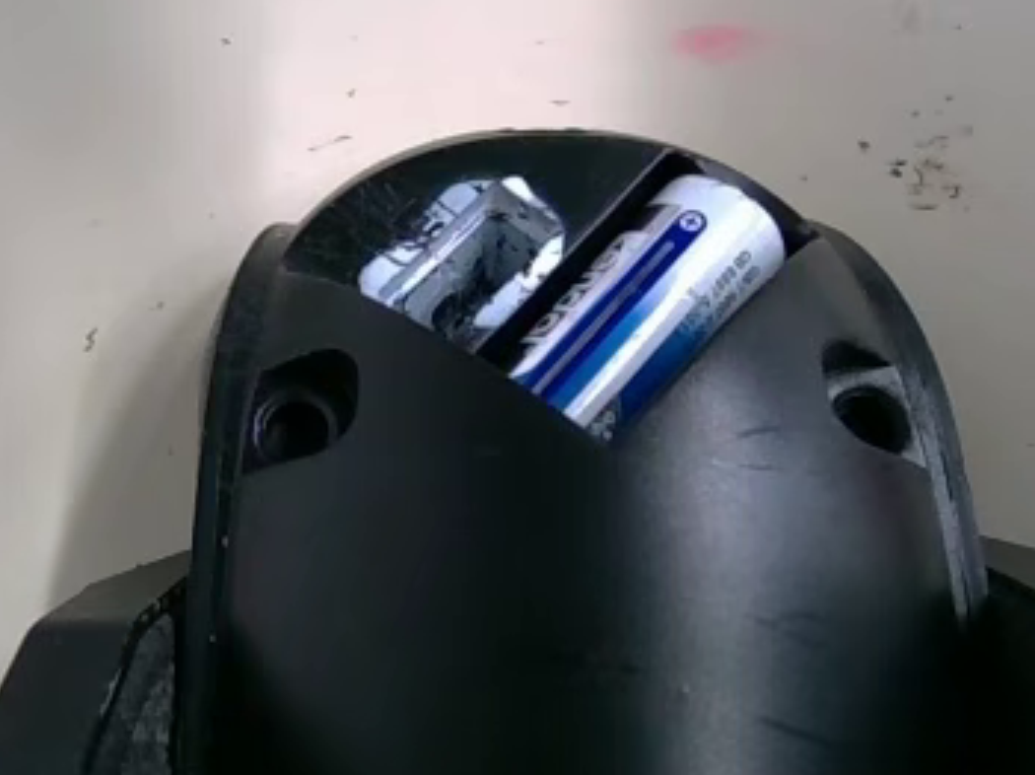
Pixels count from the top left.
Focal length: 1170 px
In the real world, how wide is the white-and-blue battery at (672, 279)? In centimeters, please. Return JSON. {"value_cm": 1.1}
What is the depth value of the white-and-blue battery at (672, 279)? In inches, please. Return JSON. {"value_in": 3.6}
